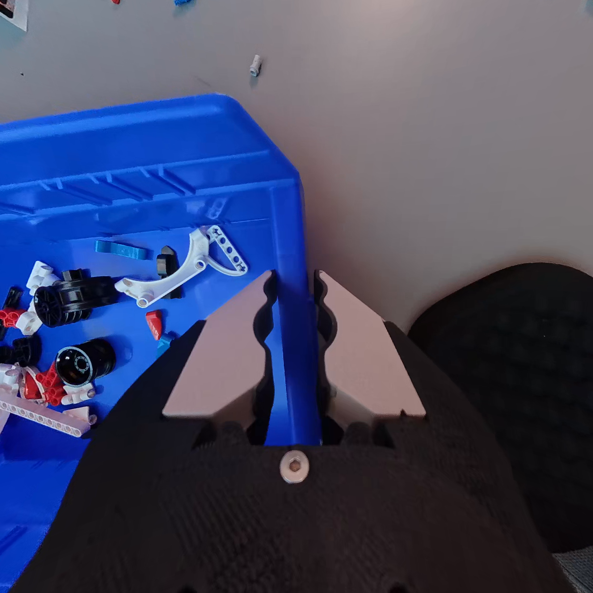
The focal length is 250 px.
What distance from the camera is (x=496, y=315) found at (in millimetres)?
152

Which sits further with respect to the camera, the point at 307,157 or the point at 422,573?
the point at 307,157

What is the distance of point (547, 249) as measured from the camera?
0.520ft

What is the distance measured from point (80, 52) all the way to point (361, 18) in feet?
0.64

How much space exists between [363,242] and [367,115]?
0.267ft

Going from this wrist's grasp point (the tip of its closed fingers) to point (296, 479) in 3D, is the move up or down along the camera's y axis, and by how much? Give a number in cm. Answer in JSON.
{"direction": "down", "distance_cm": 5.1}

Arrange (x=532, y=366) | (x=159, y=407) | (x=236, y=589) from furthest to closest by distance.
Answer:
1. (x=532, y=366)
2. (x=159, y=407)
3. (x=236, y=589)

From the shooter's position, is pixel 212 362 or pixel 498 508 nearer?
pixel 498 508

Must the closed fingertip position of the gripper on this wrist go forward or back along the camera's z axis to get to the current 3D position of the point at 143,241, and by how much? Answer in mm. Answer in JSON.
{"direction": "forward", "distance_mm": 24}

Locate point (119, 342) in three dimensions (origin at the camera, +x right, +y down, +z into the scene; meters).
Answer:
(-0.137, 0.036, 0.191)

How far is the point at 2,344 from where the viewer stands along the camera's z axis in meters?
0.20

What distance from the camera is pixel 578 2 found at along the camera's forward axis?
142mm

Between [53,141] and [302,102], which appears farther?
[302,102]

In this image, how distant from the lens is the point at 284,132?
16.8 centimetres

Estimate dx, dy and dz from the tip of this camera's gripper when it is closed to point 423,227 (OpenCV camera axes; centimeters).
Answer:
(8.5, -3.1, 1.3)

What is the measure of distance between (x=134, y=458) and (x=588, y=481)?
24.7 cm

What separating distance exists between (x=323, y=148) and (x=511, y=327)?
16.3cm

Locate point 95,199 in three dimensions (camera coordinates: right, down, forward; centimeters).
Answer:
(-10.3, -5.0, 12.8)

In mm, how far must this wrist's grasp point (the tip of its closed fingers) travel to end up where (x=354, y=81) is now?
130

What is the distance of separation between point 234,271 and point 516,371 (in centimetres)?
18.8

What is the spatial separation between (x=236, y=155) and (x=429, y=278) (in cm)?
14.1

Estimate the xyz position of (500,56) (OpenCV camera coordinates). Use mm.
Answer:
(123, -144, 150)

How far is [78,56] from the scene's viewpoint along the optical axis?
0.579 feet

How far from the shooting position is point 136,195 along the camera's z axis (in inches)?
4.95

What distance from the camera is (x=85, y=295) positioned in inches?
6.46

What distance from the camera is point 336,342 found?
8.5 centimetres

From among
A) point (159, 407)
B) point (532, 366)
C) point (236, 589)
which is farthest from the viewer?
point (532, 366)
